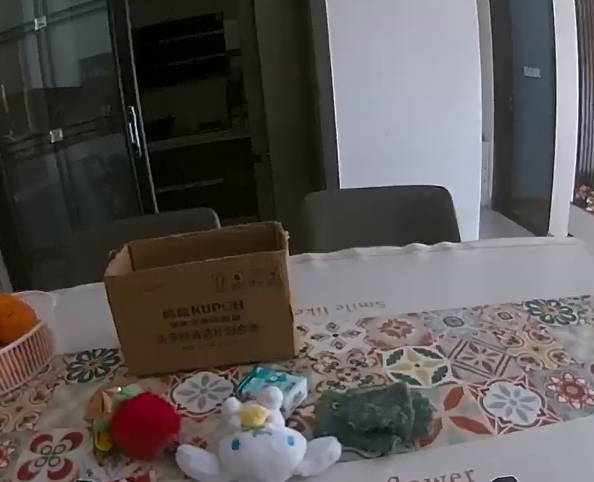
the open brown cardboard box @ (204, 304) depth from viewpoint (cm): 55.6
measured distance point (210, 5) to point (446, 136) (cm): 111.7
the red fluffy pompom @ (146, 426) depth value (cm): 42.4
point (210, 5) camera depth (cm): 179.2
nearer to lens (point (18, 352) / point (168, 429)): point (168, 429)
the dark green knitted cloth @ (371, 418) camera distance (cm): 43.2
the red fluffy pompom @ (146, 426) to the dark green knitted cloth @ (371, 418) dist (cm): 23.2
